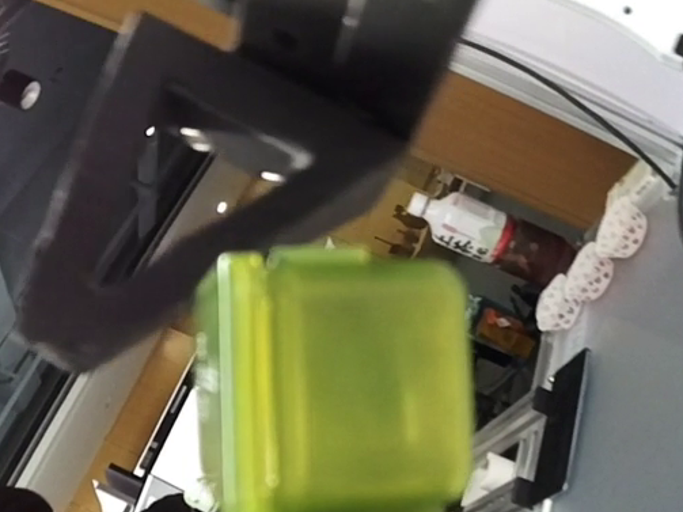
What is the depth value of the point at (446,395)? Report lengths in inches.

2.6

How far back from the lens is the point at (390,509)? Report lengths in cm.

6.5

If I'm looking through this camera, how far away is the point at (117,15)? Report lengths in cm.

151.4

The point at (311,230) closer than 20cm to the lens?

Yes

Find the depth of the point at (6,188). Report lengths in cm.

363.6

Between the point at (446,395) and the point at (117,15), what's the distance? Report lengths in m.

1.644

